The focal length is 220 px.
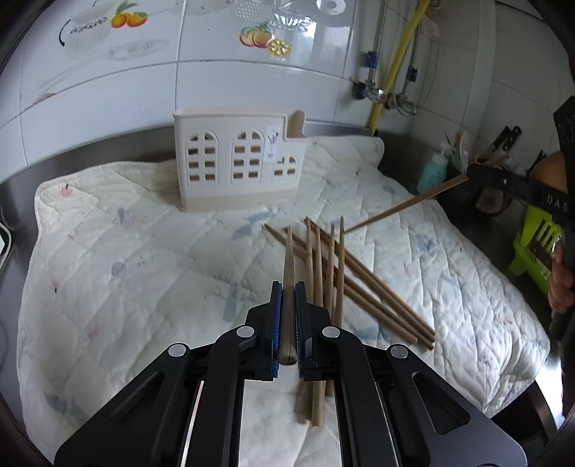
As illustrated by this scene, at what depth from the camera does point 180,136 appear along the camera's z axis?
23.3 cm

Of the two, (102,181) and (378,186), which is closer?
(102,181)

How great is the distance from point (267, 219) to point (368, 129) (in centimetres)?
37.3

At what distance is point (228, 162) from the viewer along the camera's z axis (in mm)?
277

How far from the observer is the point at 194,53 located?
0.24 metres

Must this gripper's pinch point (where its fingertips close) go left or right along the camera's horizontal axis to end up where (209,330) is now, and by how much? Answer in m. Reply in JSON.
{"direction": "left", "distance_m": 0.070}

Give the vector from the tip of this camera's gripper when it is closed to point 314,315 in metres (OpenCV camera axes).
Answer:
(0.011, 0.002, -0.038)

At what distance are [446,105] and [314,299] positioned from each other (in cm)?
64.9

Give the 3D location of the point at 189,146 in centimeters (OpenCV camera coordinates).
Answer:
(-12.6, -10.9, 24.5)

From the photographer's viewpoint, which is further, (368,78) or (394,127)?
(394,127)

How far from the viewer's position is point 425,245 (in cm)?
31.8

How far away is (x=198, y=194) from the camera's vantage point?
0.29 metres

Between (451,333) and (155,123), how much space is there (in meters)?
0.52

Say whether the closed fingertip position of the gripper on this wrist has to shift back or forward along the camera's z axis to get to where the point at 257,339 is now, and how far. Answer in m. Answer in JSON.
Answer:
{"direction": "back", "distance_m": 0.053}

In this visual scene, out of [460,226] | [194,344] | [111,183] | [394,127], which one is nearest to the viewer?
[194,344]

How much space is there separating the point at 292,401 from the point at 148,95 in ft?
1.42

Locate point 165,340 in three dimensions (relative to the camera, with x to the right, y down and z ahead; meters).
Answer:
(-0.108, 0.095, 0.155)

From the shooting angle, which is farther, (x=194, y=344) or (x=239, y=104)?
(x=239, y=104)

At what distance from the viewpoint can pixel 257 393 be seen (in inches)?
5.40

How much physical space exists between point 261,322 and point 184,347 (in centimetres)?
3.4

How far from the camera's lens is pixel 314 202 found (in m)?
0.37

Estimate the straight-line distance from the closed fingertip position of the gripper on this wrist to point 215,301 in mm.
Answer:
103

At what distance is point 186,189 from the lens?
282mm

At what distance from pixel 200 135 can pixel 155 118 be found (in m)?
0.14

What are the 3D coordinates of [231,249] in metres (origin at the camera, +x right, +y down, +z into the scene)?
(-0.069, 0.021, 0.256)

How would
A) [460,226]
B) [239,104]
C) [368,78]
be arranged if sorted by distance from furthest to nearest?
1. [460,226]
2. [368,78]
3. [239,104]

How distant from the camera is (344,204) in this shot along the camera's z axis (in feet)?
1.24
